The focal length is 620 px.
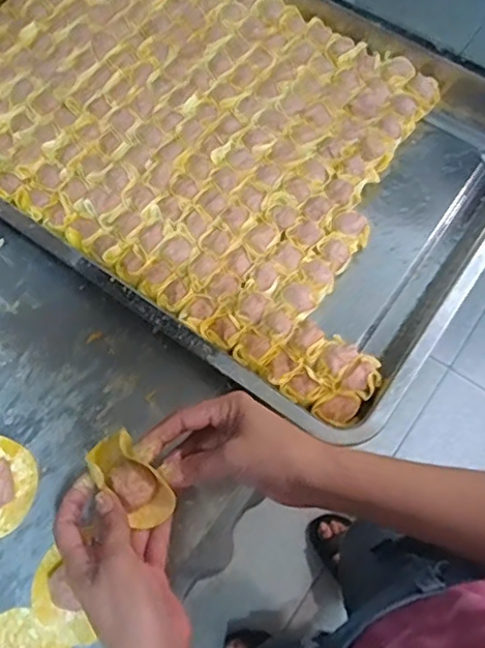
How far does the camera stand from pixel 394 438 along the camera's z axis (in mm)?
1381

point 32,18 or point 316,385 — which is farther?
point 32,18

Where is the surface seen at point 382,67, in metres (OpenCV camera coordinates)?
(0.137, -0.253, 0.614)

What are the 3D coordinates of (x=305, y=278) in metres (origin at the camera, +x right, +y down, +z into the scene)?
(0.054, -0.039, 0.539)

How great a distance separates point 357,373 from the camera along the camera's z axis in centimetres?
50.5

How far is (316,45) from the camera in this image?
63.1cm

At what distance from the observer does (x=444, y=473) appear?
39.1cm

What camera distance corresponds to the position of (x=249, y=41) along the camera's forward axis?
2.061ft

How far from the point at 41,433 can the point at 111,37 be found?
40.8 cm

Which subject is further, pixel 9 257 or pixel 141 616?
pixel 9 257

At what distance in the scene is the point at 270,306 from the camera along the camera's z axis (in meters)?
0.528

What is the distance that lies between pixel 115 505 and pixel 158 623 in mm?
81

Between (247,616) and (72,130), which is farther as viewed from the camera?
(247,616)

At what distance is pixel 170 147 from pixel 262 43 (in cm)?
15.3

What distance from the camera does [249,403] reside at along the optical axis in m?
0.436

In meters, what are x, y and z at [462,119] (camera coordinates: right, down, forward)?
(0.216, -0.202, 0.619)

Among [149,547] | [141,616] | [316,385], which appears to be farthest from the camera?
[316,385]

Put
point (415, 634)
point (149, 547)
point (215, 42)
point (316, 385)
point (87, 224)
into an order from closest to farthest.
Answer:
point (415, 634) → point (149, 547) → point (316, 385) → point (87, 224) → point (215, 42)

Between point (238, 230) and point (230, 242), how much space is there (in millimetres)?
14

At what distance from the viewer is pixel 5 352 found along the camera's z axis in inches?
21.67

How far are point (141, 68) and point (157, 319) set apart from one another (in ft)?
0.928

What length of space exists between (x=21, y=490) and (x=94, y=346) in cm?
13.7

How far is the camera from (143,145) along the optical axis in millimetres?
588
